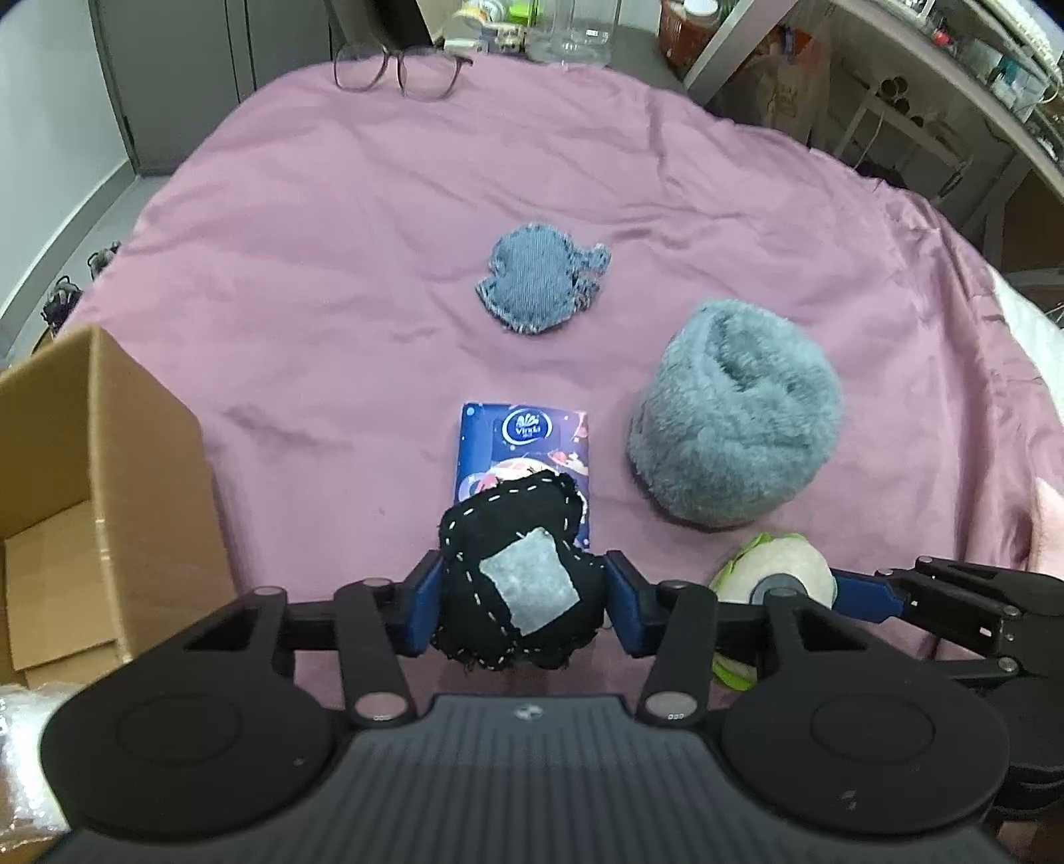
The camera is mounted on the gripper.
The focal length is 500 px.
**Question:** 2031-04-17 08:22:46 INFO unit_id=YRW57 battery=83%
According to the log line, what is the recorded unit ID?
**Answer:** The recorded unit ID is YRW57.

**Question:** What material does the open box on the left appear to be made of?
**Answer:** Brown cardboard

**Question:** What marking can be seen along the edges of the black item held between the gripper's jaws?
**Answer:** A line of white dashed stitching runs along its edges.

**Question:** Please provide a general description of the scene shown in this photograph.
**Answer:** A gripper holds a stitched fabric item above a surface covered with a pinkish-purple cloth. Several other objects rest on the cloth, including a small blue packet, a fluffy rounded item and a pair of glasses at the far edge. An open box stands on the left, and a cluttered area is visible in the background.

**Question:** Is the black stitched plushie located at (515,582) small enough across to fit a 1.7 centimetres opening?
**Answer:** Nope

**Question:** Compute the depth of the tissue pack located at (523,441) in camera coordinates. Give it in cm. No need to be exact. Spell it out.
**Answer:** Nineteen centimetres

